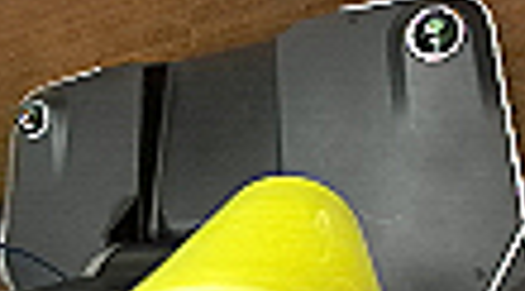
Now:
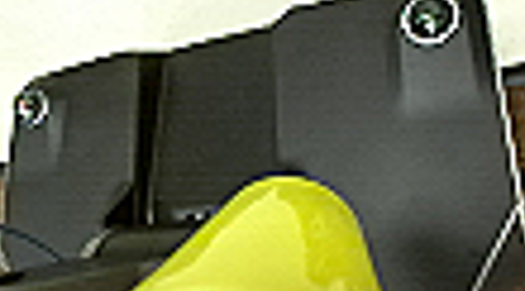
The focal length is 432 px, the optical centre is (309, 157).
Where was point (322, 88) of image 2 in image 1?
[326, 102]
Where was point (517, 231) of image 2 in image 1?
[522, 253]
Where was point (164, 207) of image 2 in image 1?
[169, 222]
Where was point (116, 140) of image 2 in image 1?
[121, 153]
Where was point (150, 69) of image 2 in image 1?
[154, 80]
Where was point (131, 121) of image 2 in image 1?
[135, 134]
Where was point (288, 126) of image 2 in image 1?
[292, 141]
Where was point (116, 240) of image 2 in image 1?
[121, 256]
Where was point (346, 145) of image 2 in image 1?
[350, 160]
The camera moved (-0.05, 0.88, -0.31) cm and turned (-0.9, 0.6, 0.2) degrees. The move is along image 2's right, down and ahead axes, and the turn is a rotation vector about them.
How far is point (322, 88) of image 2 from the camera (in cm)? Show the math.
In image 1: (326, 102)
Lens distortion: small
Corrected for the turn = (326, 102) rotated by (0.9, -0.6, -0.2) degrees = (321, 95)
Disparity in y = 95 - 88 = 7 px, too small to triangulate
Depth ≈ 46.3 cm
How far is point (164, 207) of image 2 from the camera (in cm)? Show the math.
In image 1: (169, 222)
Lens distortion: small
Corrected for the turn = (169, 222) rotated by (0.9, -0.6, -0.2) degrees = (165, 216)
Disparity in y = 216 - 207 = 9 px, too small to triangulate
Depth ≈ 53.9 cm
